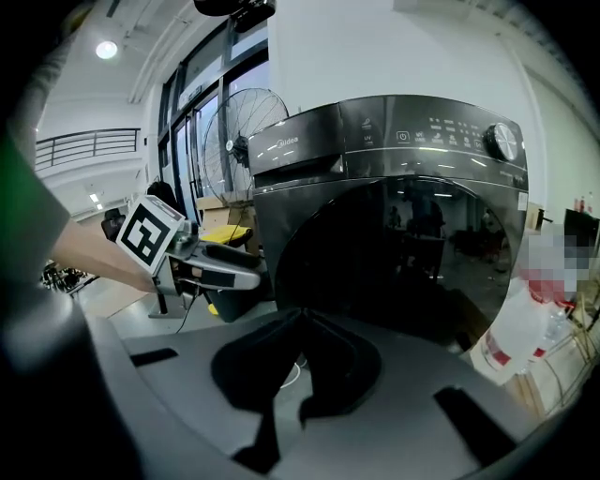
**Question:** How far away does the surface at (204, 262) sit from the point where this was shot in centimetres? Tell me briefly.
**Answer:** 16.0 cm or so.

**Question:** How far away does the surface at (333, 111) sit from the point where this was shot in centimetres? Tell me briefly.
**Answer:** 17.9 cm or so.

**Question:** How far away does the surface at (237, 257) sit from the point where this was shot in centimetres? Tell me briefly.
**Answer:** 22.2 cm or so.

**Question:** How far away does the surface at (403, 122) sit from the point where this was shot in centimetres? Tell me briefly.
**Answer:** 14.3 cm or so.

